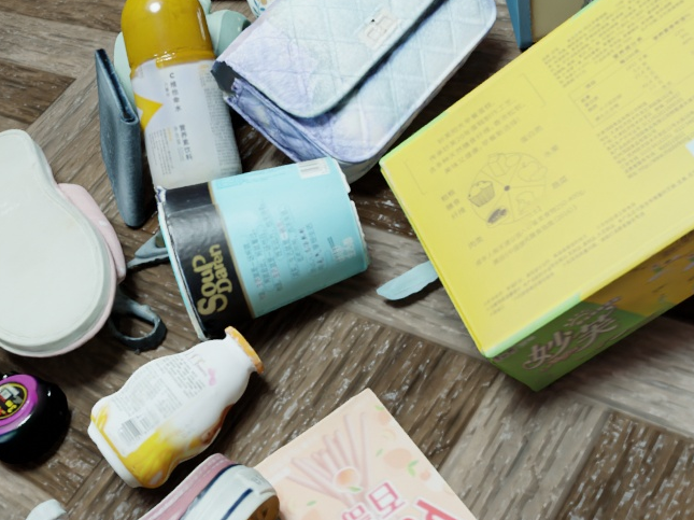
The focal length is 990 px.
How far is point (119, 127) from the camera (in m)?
0.78
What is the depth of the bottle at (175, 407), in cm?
60.1
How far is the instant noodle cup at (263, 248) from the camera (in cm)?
64.7
